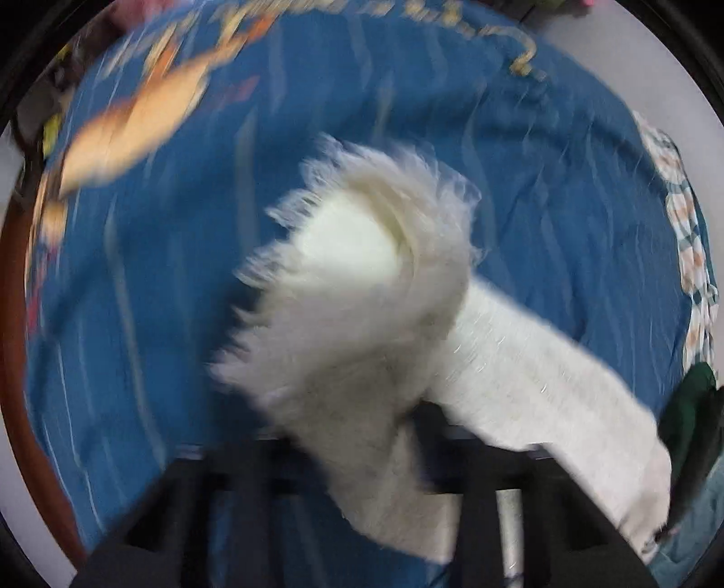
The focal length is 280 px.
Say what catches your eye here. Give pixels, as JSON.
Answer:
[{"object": "fuzzy white coat", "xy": [362, 290]}]

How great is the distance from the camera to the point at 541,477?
0.162 ft
